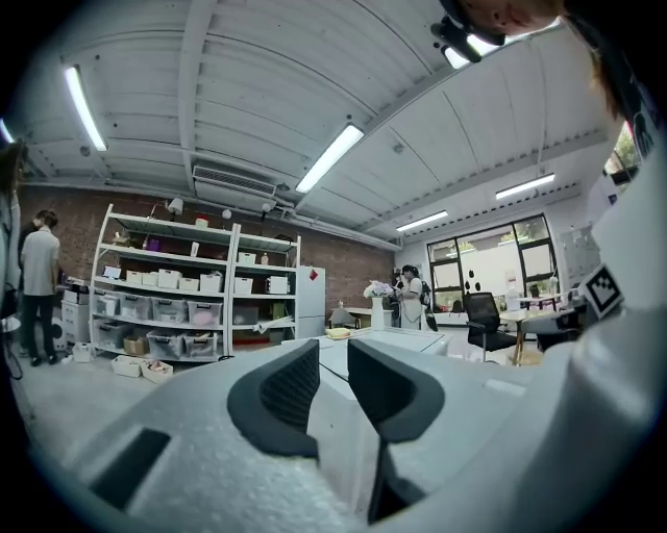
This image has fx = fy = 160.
pixel column 269, row 148 depth (m)	1.76
real distance pixel column 357, row 234 to pixel column 425, row 198 (m)	1.76
camera depth of pixel column 425, row 198 (m)	2.81
deeper of pixel column 445, row 223 and pixel column 275, row 286	pixel column 445, row 223
pixel column 357, row 234 distance from lens (m)	3.88
pixel column 329, row 339 distance to camera (m)	0.83
pixel column 385, row 247 depth from viewpoint (m)	4.94
pixel column 269, row 148 → pixel column 445, row 223 length (m)	4.74
